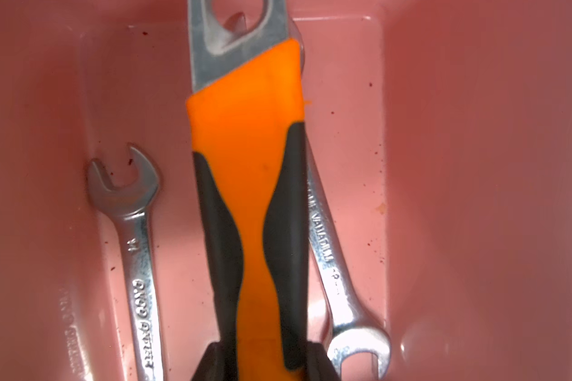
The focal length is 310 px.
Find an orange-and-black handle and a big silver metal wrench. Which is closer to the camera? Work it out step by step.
Orange-and-black handle: pixel (244, 103), depth ≈ 8.1 cm
Big silver metal wrench: pixel (123, 203), depth ≈ 13.3 cm
Depths: 8.1 < 13.3
Answer: orange-and-black handle
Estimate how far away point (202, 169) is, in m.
0.083
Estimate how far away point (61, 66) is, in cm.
11.9
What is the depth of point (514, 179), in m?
0.088
